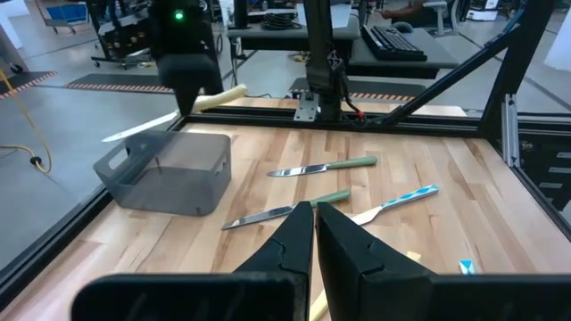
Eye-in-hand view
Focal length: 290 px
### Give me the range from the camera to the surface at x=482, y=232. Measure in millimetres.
426 mm

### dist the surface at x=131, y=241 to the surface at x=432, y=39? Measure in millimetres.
1265 mm

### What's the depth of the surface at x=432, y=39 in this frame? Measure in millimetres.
1166 mm

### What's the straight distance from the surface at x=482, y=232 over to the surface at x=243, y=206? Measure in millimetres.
370 mm

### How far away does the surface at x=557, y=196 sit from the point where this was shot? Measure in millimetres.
688 mm

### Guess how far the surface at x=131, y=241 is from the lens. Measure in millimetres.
427 mm

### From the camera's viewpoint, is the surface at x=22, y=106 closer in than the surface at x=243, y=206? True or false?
false

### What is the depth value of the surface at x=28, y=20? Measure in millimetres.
5127 mm

